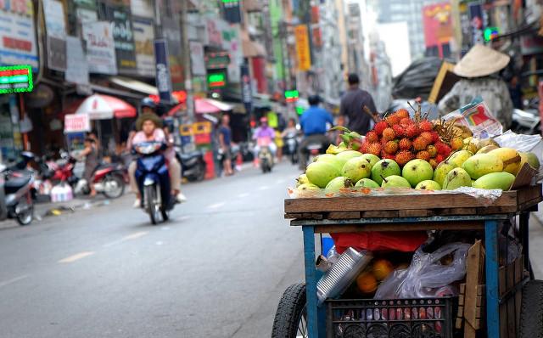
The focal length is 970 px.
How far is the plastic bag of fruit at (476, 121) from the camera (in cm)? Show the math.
Endpoints: (442, 117), (503, 131)
Real size ≈ 35.6 cm
Size in the image = √((503 - 442)² + (131 - 117)²) = 63 px
Distance from the camera = focal length · real size / size in the image = 970 · 35.6 / 63 = 548.1 cm
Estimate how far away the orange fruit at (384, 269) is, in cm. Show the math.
Endpoints: (374, 275), (391, 263)
Real size ≈ 9.6 cm
Size in the image = √((391 - 374)² + (275 - 263)²) = 21 px
Distance from the camera = focal length · real size / size in the image = 970 · 9.6 / 21 = 443.4 cm
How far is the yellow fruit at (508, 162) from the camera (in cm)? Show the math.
Endpoints: (488, 152), (519, 152)
Real size ≈ 13.9 cm
Size in the image = 519 - 488 = 31 px
Distance from the camera = focal length · real size / size in the image = 970 · 13.9 / 31 = 434.9 cm
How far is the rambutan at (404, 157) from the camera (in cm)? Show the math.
Endpoints: (396, 162), (411, 151)
Real size ≈ 8.5 cm
Size in the image = √((411 - 396)² + (162 - 151)²) = 19 px
Distance from the camera = focal length · real size / size in the image = 970 · 8.5 / 19 = 433.9 cm
